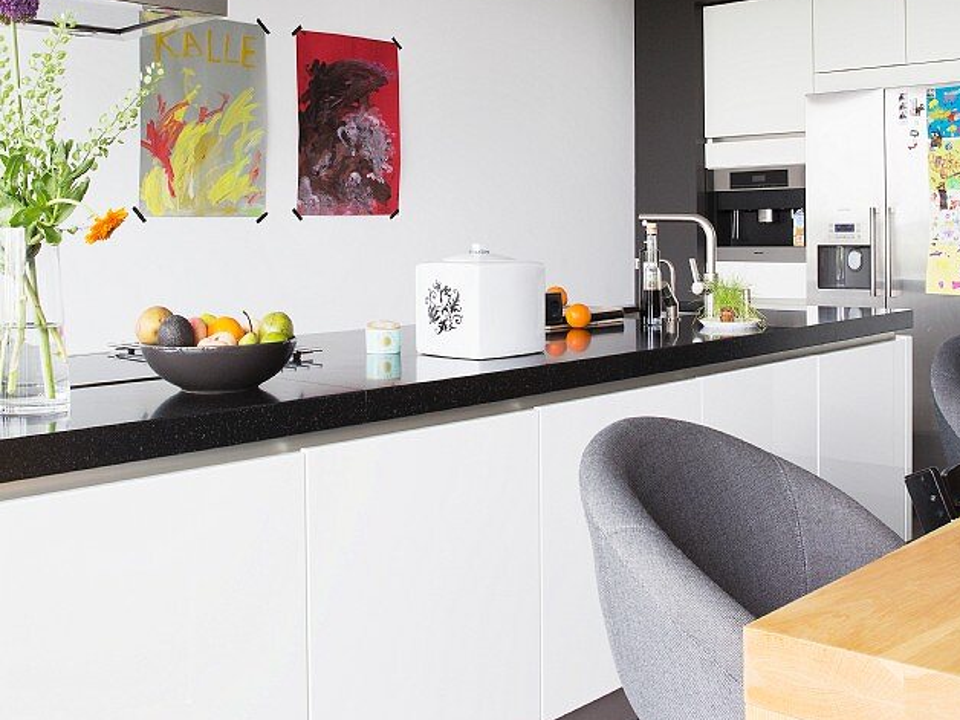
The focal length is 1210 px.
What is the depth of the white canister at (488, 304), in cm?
247.1
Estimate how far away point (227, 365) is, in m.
1.99
